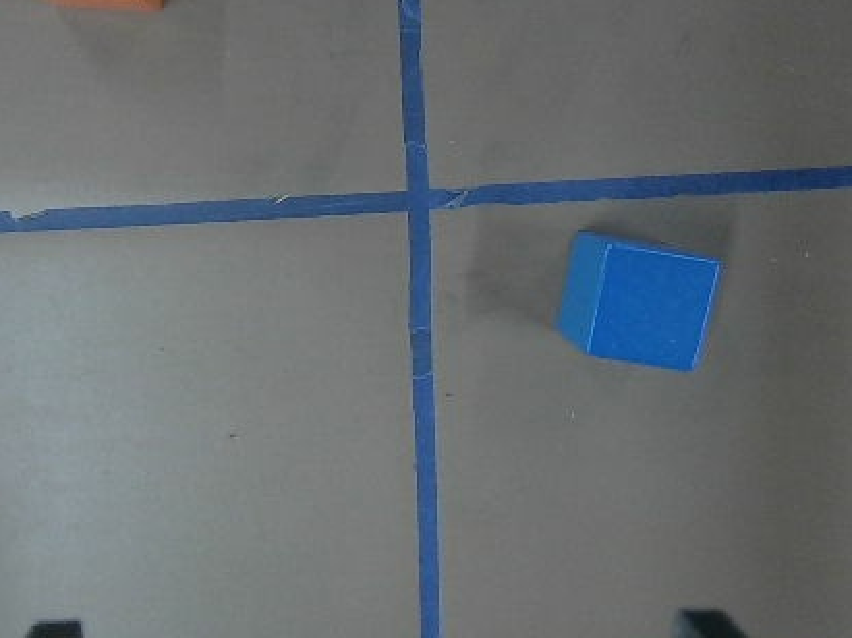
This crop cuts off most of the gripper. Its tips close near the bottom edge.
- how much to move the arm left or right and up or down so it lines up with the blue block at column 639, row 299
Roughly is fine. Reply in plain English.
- About 0.13 metres to the right and 0.03 metres up.
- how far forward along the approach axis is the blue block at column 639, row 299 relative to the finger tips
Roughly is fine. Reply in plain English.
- 0.24 metres along the approach axis.
